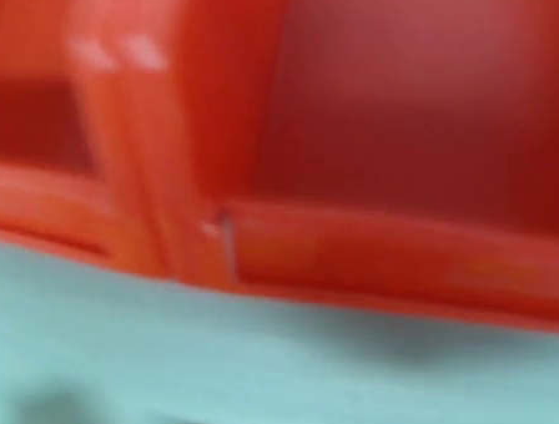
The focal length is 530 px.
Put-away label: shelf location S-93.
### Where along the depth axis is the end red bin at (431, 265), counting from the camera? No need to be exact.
The end red bin at (431, 265) is at a depth of 11 centimetres.

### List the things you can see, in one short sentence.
I can see red plastic bins and a pale blue-green surface.

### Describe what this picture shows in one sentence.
A blurry close-up shows the front edges of red plastic bins side by side on a pale blue-green surface.

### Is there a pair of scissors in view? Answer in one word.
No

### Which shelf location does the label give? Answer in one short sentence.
The label gives shelf location S-93.

